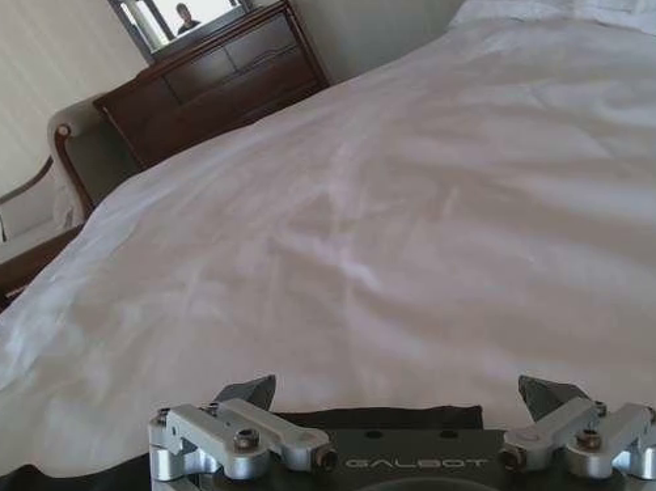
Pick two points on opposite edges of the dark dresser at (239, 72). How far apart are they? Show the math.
Physical span ≈ 112.9 cm
Edges: (119, 131), (306, 41)
Apparent span = √((306 - 119)² + (131 - 41)²) = 208 px
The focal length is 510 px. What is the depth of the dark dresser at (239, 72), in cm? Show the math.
Depth = focal length · physical span / apparent span = 510 · 112.9 / 208 = 276.8 cm
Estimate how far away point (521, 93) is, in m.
0.606
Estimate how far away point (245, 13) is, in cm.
270.8
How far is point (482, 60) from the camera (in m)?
0.811
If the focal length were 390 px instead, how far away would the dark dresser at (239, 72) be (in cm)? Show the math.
Depth = focal length · physical span / apparent span = 390 · 112.9 / 208 = 211.7 cm
